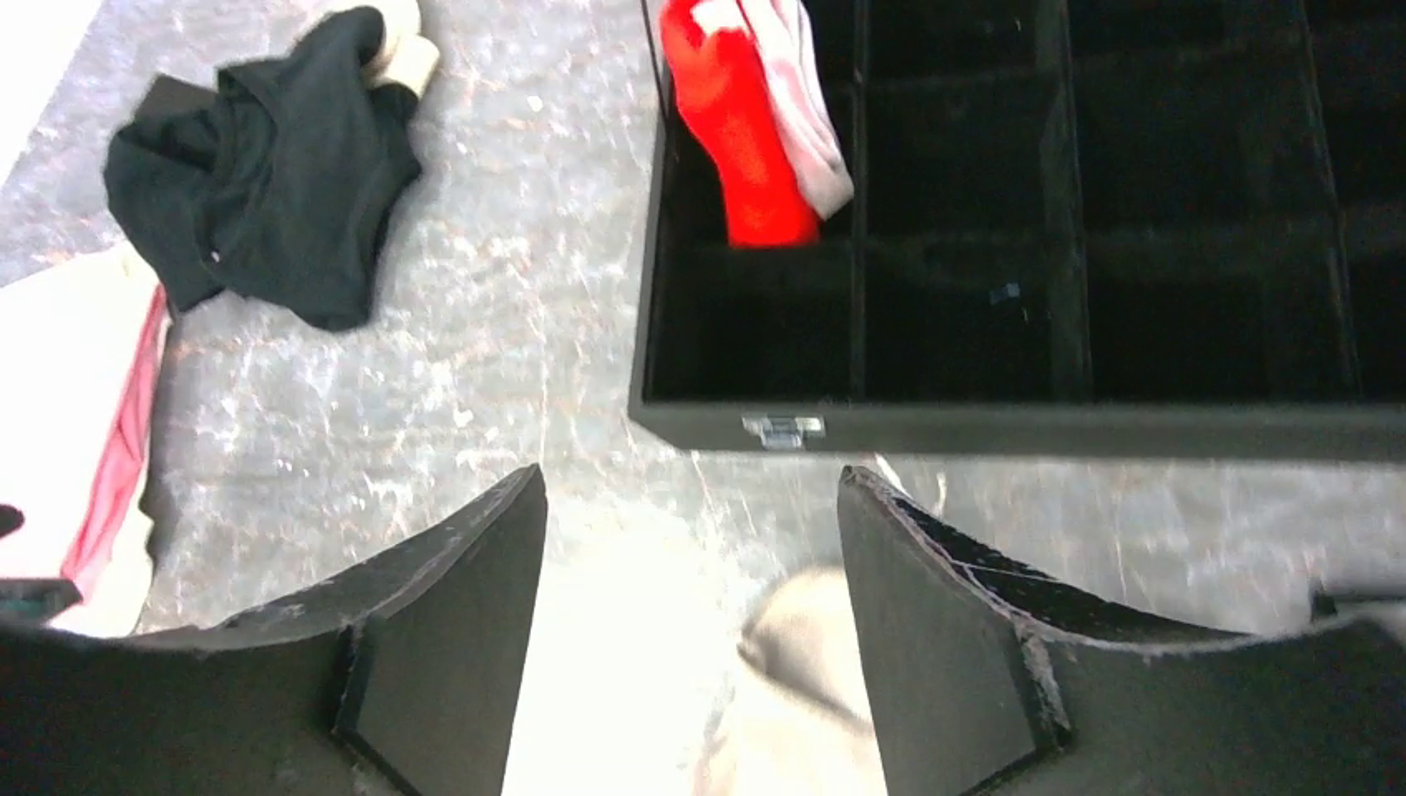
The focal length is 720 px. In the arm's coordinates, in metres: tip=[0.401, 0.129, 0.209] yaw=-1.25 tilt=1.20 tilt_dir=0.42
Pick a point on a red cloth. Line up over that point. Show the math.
Red cloth: at (715, 65)
Spot straight below the gripper: (803, 560)
Gap right in the picture ≈ -0.014 m
Gap up in the picture ≈ 0.186 m
Picture right, in the arm's axes = (cos(yaw), sin(yaw)) = (cos(-1.25), sin(-1.25)) = (0.315, -0.949)
Picture up, in the arm's axes = (-sin(yaw), cos(yaw)) = (0.949, 0.315)
Move = gap right · picture right + gap up · picture up = -0.014 · (0.315, -0.949) + 0.186 · (0.949, 0.315) = (0.172, 0.072) m
New position = tip + move = (0.401, 0.129) + (0.172, 0.072) = (0.573, 0.201) m
Distance to move = √(0.172² + 0.072²) = 0.186 m
Already lined up (within 0.02 m)? 0.186 ≥ 0.02, so no
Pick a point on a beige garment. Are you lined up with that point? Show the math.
Beige garment: at (793, 745)
Spot straight below the gripper: (803, 560)
Gap right in the picture ≈ -0.002 m
Gap up in the picture ≈ -0.073 m
Picture right, in the arm's axes = (cos(yaw), sin(yaw)) = (cos(-1.25), sin(-1.25)) = (0.315, -0.949)
Picture up, in the arm's axes = (-sin(yaw), cos(yaw)) = (0.949, 0.315)
Move = gap right · picture right + gap up · picture up = -0.002 · (0.315, -0.949) + (-0.073) · (0.949, 0.315) = (-0.070, -0.021) m
New position = tip + move = (0.401, 0.129) + (-0.070, -0.021) = (0.331, 0.108) m
Distance to move = √((-0.070)² + (-0.021)²) = 0.073 m
Lined up (within 0.02 m)? 0.073 ≥ 0.02, so no
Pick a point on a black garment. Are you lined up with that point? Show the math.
Black garment: at (256, 181)
Spot straight below the gripper: (803, 560)
Gap right in the picture ≈ -0.321 m
Gap up in the picture ≈ 0.230 m
Picture right, in the arm's axes = (cos(yaw), sin(yaw)) = (cos(-1.25), sin(-1.25)) = (0.315, -0.949)
Picture up, in the arm's axes = (-sin(yaw), cos(yaw)) = (0.949, 0.315)
Move = gap right · picture right + gap up · picture up = -0.321 · (0.315, -0.949) + 0.230 · (0.949, 0.315) = (0.117, 0.377) m
New position = tip + move = (0.401, 0.129) + (0.117, 0.377) = (0.518, 0.506) m
Distance to move = √(0.117² + 0.377²) = 0.395 m
Lined up (within 0.02 m)? 0.395 ≥ 0.02, so no
